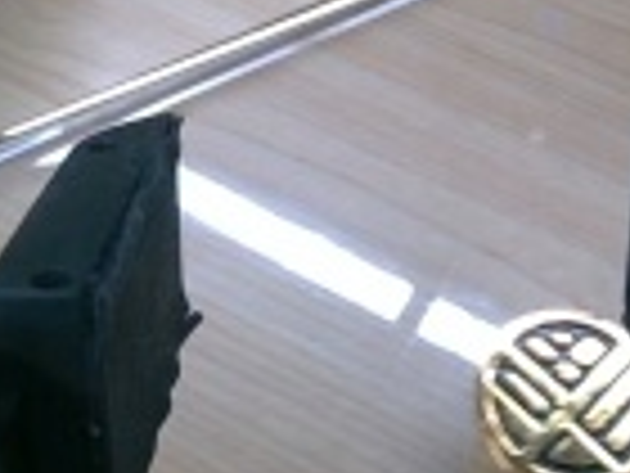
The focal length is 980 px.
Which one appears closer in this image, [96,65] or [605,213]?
[605,213]

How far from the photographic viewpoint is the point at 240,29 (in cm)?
26.0

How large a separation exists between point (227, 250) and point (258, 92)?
45 mm

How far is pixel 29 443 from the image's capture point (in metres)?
0.072

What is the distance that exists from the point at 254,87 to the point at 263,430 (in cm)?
8.9

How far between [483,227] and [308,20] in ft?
0.251

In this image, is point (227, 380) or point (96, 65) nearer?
point (227, 380)

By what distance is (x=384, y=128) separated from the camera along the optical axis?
24.1 centimetres

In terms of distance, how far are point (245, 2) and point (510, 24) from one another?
72 mm

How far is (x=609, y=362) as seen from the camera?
7.47 inches

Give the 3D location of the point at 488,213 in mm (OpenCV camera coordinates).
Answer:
(40, -6, 227)

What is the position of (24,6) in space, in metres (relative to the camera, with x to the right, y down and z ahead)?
(-0.082, -0.065, 0.271)

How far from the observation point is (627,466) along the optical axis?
0.592 feet

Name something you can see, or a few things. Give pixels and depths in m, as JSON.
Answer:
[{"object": "small gold knob", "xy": [564, 398], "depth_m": 0.186}]

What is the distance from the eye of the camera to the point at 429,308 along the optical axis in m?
0.217

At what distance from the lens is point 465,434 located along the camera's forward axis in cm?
20.4

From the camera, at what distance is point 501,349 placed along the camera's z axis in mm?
194
